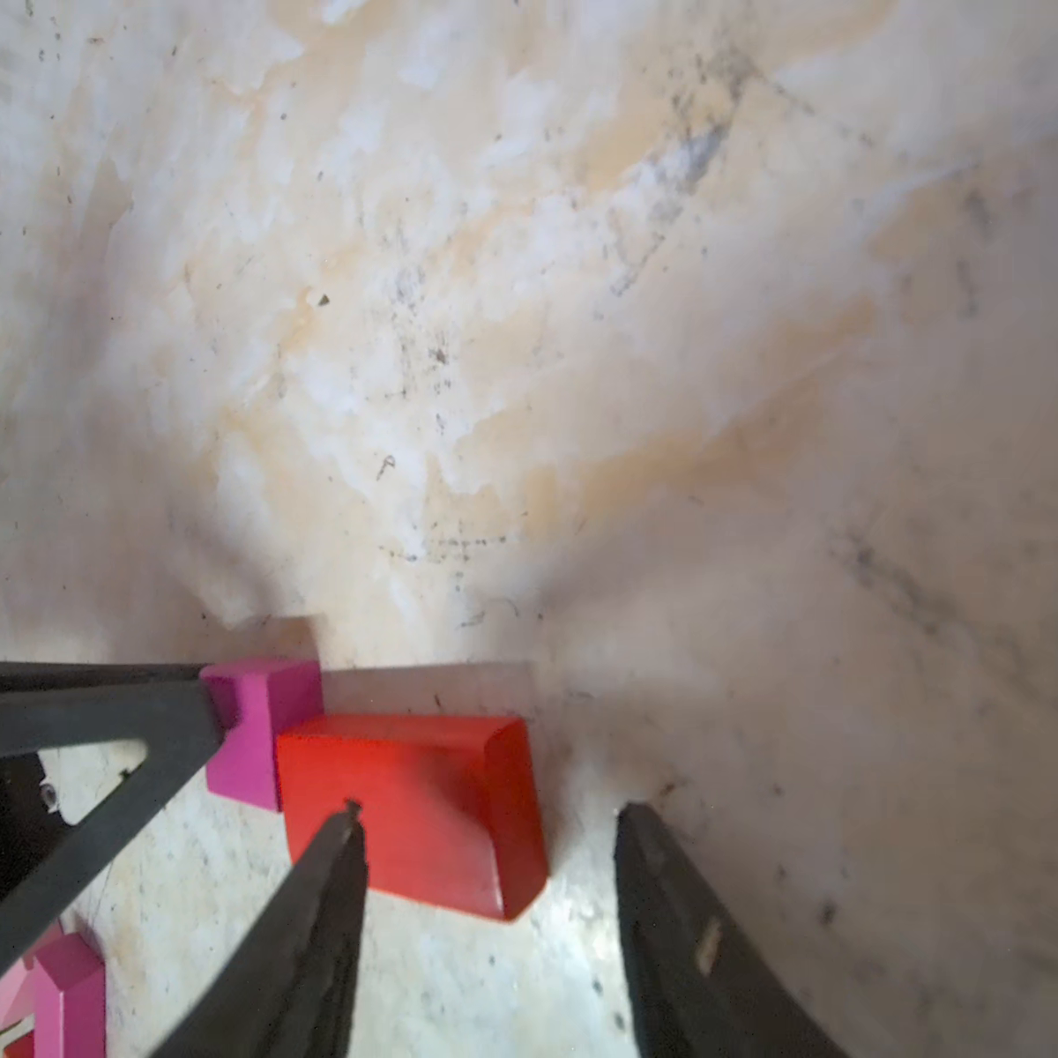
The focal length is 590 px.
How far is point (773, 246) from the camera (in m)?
0.09
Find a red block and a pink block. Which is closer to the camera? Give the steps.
Red block: pixel (437, 777), depth: about 10.8 cm
Pink block: pixel (67, 964), depth: about 22.9 cm
Depths: 10.8 < 22.9
Closer to the camera: red block
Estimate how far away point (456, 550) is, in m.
0.12
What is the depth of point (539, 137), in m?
0.11
